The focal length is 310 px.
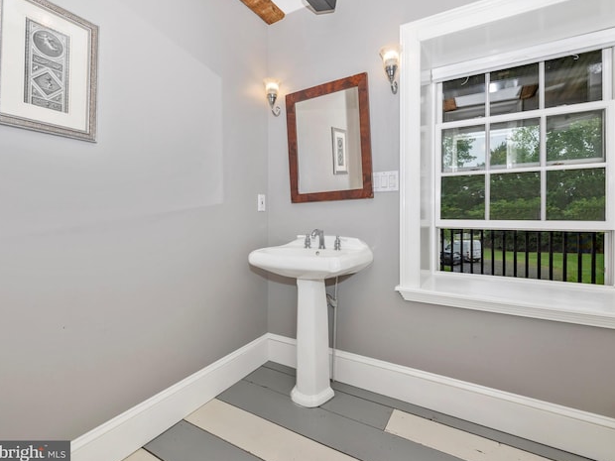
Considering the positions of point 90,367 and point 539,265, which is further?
point 539,265

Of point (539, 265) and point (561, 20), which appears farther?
point (539, 265)

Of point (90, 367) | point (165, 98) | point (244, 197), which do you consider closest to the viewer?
point (90, 367)

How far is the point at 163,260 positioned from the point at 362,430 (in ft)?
4.32

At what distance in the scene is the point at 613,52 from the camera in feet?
5.08

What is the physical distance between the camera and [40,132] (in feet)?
3.76

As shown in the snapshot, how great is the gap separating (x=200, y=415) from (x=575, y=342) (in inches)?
74.5

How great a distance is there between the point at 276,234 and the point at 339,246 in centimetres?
55

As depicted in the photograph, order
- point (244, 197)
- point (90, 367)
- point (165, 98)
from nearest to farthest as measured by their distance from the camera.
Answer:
point (90, 367)
point (165, 98)
point (244, 197)

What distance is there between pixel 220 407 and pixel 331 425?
0.63 m

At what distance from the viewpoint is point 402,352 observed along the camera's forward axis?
1.82 m

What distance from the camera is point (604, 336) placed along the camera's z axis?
136 cm

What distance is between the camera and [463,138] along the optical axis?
1.97 meters

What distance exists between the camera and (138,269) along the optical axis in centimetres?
147

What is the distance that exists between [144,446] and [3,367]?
2.36 ft

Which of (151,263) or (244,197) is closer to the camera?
(151,263)

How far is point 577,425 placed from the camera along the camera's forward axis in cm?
140

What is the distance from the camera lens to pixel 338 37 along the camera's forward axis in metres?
1.96

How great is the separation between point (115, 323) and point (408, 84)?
190cm

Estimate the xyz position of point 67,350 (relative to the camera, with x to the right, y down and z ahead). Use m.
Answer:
(-0.94, 0.47, 1.24)

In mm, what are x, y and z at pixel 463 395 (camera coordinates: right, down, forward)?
(830, 873, 1646)

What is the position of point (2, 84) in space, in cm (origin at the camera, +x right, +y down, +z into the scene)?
(-102, -49, 105)

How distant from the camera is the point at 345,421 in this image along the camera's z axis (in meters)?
1.63
